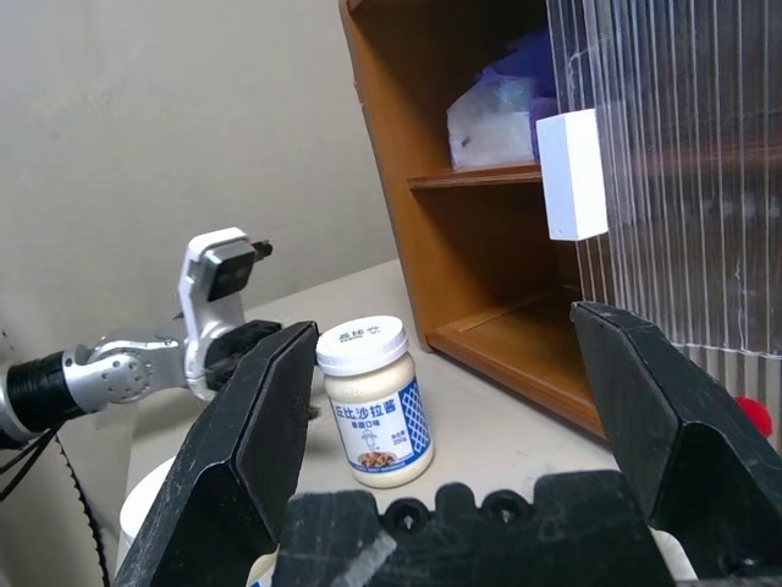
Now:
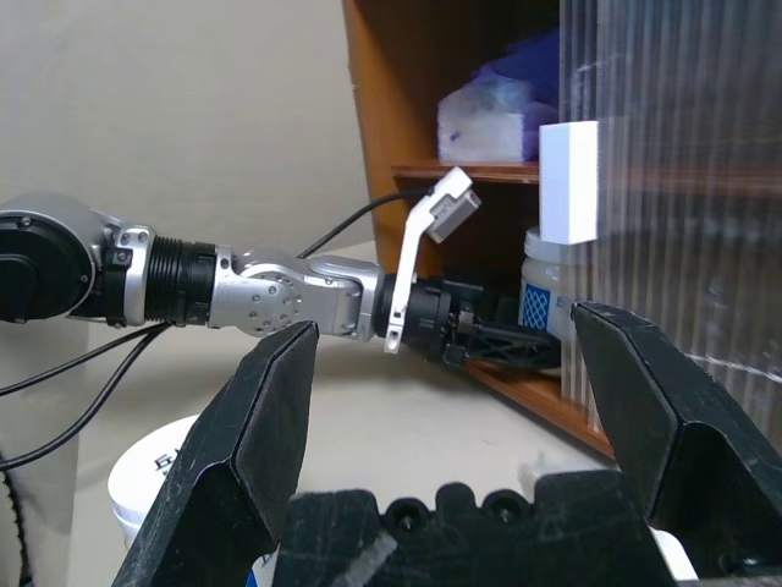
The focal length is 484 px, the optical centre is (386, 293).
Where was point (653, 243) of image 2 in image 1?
[667, 231]
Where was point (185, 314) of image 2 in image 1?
moved
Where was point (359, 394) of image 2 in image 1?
hidden
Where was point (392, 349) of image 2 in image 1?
moved
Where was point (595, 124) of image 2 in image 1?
[592, 112]
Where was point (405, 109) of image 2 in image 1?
[415, 120]
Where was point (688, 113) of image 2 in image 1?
[687, 88]
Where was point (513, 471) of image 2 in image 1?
hidden
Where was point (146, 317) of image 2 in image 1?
moved
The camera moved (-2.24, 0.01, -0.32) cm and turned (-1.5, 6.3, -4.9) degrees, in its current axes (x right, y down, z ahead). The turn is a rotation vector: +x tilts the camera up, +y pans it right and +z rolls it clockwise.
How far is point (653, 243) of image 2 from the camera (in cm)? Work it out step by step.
Same point in image 1: (667, 231)
Lens distortion: small
Without the rotation = (667, 231) rotated by (1.5, -6.3, 4.9) degrees = (605, 243)
Shift in x = 605 − 653 = -48 px
Pixels from centre = 605 − 386 = 219 px
Depth = (focal length × move right − pixels from centre × move ahead) ÷ shift = (484 × (-2.24) − 219 × (-0.32)) ÷ (-48) = (-1084.16 − (-70.08)) ÷ (-48) = -1014.08 ÷ (-48) = 21.1 cm
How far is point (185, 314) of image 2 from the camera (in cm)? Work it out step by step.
Same point in image 1: it moved, so can't triangulate
Depth by eye ≈ 30.0 cm
